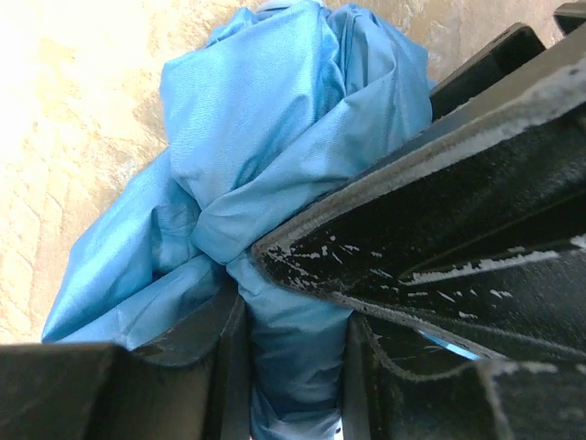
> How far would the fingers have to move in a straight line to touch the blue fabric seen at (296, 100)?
Looks like 0.078 m.
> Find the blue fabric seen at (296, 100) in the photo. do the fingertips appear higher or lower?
In the photo, the fingertips appear lower than the blue fabric seen at (296, 100).
